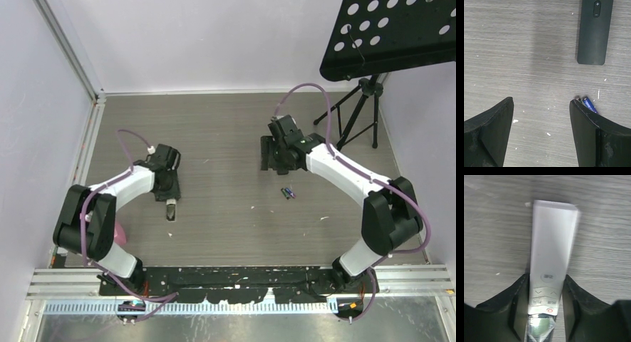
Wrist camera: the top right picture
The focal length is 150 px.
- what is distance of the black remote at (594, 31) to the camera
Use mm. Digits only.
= 202
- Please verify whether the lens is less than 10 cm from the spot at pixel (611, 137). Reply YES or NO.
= YES
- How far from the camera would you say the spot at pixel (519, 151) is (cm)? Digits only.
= 29.7
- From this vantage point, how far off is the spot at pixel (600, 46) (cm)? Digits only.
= 20.7
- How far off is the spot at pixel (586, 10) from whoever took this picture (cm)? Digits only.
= 19.7
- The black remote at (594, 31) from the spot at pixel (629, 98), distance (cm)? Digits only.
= 11.7
